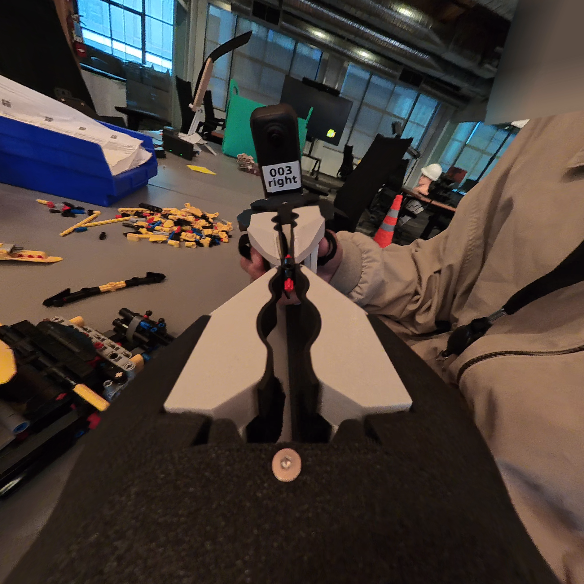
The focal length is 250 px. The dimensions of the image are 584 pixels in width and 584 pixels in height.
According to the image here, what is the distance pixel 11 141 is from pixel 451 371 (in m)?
0.655

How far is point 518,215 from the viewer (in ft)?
0.810

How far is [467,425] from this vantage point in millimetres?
61

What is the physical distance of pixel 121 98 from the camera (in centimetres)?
422.4

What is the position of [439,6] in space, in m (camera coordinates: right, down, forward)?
(2.145, -4.163, 3.625)

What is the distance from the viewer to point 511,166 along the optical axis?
27.6 centimetres

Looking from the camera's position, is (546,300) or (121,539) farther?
(546,300)

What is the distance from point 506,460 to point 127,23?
24.254 ft

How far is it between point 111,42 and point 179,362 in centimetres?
721.8

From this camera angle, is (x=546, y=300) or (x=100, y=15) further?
(x=100, y=15)

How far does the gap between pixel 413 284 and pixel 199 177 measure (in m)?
0.721

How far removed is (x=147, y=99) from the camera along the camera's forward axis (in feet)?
16.181

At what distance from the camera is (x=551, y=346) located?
0.632 feet

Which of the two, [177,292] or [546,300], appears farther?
[177,292]

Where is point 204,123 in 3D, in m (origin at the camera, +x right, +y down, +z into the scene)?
(-1.159, -2.228, 3.300)

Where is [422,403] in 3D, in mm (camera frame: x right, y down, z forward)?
(34, 29, 65)

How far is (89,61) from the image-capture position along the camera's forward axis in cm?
412.4

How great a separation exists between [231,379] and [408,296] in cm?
33.9

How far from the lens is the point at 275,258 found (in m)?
0.156

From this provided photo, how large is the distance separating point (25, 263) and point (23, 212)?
141mm

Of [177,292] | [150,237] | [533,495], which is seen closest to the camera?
[533,495]

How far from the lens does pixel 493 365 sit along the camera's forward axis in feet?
0.689

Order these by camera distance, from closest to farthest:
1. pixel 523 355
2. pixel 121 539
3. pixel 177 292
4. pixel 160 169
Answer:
pixel 121 539
pixel 523 355
pixel 177 292
pixel 160 169
